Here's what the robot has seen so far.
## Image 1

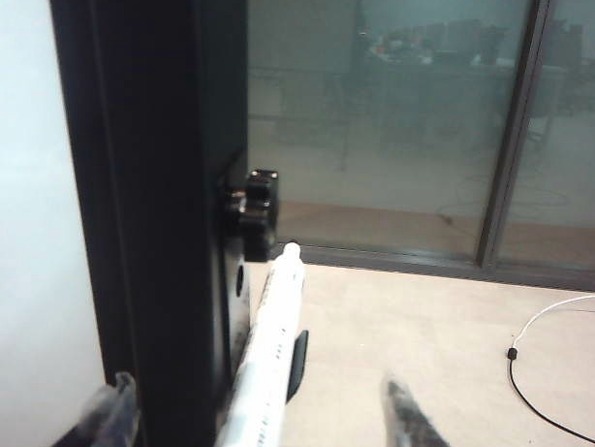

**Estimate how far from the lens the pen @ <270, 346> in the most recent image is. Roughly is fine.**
About 13 cm from the camera.

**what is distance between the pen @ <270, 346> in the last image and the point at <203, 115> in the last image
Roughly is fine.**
About 7 cm.

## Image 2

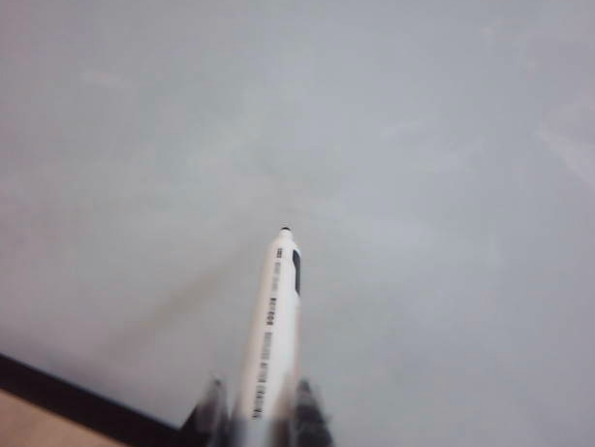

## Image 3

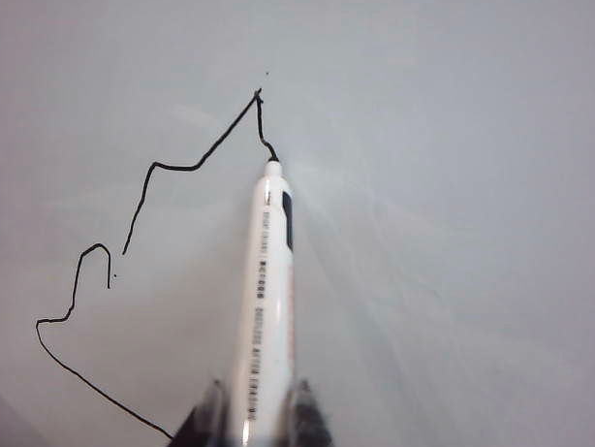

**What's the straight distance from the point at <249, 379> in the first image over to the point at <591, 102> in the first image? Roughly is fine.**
Just about 185 cm.

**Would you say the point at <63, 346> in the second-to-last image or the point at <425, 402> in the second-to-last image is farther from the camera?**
Farther: the point at <63, 346> in the second-to-last image

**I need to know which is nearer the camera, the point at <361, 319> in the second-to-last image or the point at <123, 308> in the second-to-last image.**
The closer one is the point at <361, 319> in the second-to-last image.

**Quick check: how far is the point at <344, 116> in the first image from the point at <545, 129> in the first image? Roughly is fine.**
Just about 74 cm.

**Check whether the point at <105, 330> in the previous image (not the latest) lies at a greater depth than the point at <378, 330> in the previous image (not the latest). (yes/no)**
yes

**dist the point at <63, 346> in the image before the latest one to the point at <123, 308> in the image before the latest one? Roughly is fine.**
roughly 11 cm

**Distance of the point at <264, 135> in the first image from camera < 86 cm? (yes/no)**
no

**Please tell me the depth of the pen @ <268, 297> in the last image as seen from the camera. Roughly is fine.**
Somewhere near 12 cm.

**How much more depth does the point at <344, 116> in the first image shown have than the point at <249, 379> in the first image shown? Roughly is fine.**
The point at <344, 116> in the first image shown is farther by 149 cm.

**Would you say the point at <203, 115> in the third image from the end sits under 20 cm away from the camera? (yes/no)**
yes

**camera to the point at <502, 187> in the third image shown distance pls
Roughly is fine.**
14 cm from the camera.

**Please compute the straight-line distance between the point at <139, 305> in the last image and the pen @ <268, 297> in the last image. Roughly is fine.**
The distance is about 15 cm.

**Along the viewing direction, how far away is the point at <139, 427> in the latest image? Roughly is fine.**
Approximately 27 cm.

